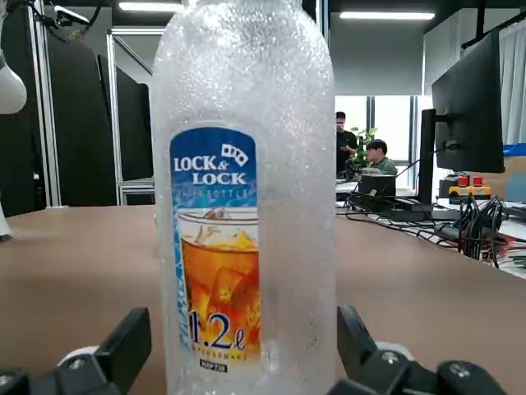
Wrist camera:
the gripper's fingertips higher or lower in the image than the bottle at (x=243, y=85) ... lower
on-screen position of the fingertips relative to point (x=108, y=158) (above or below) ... below
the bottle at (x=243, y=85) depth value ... 0.120 m
